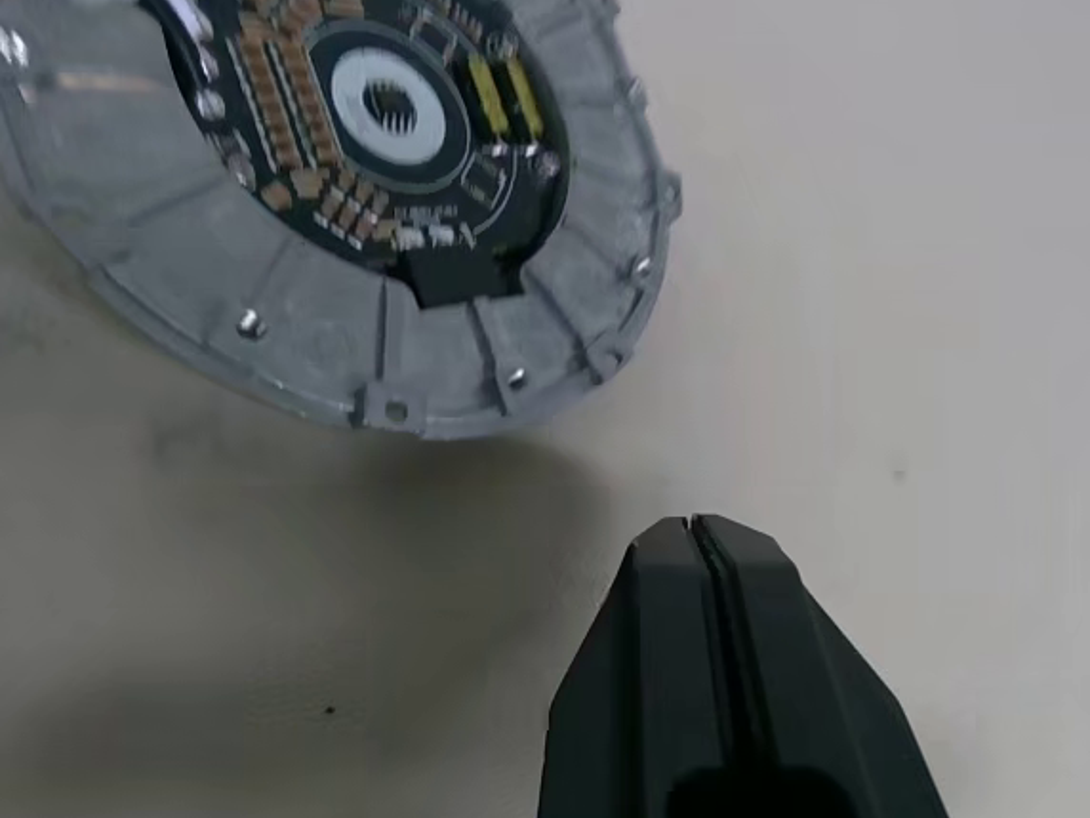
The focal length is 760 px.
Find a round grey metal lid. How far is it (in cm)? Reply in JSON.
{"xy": [187, 246], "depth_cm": 8.1}
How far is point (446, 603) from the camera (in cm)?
10.2
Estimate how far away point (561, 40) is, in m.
0.12
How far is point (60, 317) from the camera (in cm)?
9.3
